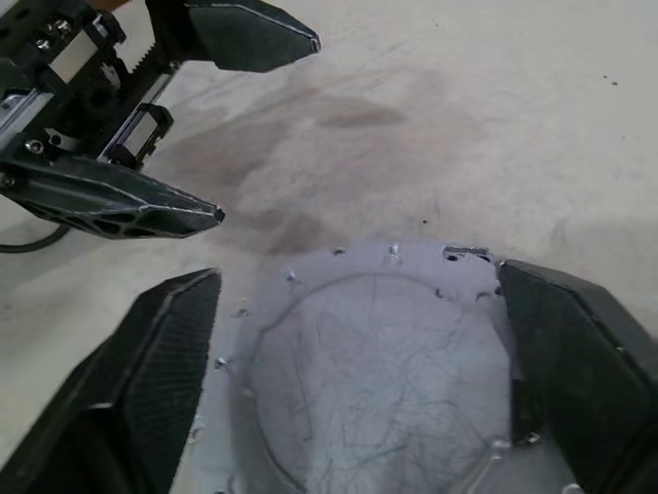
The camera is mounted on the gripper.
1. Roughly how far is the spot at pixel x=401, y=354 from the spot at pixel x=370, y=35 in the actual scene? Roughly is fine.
About 231 millimeters.
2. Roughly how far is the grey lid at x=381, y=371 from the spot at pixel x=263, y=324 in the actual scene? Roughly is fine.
About 36 millimeters.
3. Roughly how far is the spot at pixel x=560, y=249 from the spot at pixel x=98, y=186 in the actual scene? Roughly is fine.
About 147 millimeters.
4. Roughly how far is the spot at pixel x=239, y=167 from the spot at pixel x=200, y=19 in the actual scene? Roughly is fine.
About 91 millimeters.
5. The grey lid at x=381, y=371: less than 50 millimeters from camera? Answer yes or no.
no
